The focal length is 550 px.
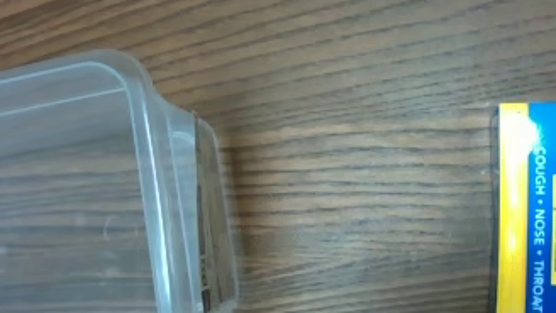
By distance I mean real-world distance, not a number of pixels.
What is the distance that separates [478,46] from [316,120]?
9.1 cm

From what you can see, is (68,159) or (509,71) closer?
(509,71)

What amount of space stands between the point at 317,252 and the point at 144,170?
0.379 ft

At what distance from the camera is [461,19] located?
0.278 m

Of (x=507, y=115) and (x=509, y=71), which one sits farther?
(x=509, y=71)

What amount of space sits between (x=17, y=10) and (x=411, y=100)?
9.71 inches

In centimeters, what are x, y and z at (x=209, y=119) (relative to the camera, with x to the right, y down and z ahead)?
(-3.7, -2.0, 31.2)

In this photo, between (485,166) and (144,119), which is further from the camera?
(485,166)

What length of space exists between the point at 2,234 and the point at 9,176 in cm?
3.5

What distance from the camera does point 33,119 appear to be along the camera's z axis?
0.927 ft

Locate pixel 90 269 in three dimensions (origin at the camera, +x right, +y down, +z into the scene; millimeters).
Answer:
(-108, 67, 323)

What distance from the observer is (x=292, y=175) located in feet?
0.968

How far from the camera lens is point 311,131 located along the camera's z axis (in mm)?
294

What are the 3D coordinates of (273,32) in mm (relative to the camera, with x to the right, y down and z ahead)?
(-2, -67, 306)

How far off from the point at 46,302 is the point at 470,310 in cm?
24.2

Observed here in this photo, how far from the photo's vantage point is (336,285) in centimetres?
28.2

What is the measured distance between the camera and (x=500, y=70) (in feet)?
0.887

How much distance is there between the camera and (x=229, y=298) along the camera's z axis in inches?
11.06

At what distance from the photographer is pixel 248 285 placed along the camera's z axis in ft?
0.971

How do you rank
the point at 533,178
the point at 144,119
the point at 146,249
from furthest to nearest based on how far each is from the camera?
the point at 146,249 → the point at 533,178 → the point at 144,119

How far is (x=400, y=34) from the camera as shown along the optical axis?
286 millimetres

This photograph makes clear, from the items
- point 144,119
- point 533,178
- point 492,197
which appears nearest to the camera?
point 144,119

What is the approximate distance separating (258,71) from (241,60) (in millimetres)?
12
